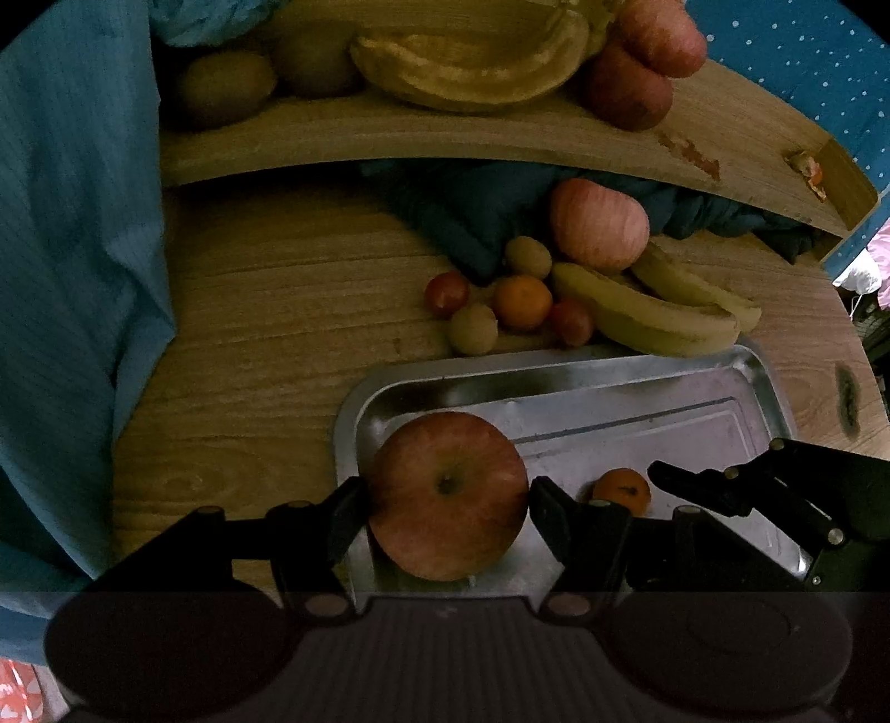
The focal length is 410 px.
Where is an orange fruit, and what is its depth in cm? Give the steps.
Position in the image: (520, 302)
Edge pixels: (494, 295), (549, 309)
Apparent size = √((549 - 494)² + (309 - 295)²) = 57 px
Physical size ≈ 3.1 cm
Distance from the camera = focal length · physical size / apparent size = 410 · 3.1 / 57 = 22.3 cm
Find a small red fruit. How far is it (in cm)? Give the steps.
Position in the image: (446, 292)
Edge pixels: (427, 308), (464, 279)
Apparent size = √((464 - 427)² + (308 - 279)²) = 47 px
Physical size ≈ 2.6 cm
Distance from the camera = focal length · physical size / apparent size = 410 · 2.6 / 47 = 22.7 cm
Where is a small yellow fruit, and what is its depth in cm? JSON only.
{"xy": [527, 254], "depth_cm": 22.4}
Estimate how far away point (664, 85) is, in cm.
19.3
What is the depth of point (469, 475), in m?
0.135
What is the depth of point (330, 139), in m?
0.191
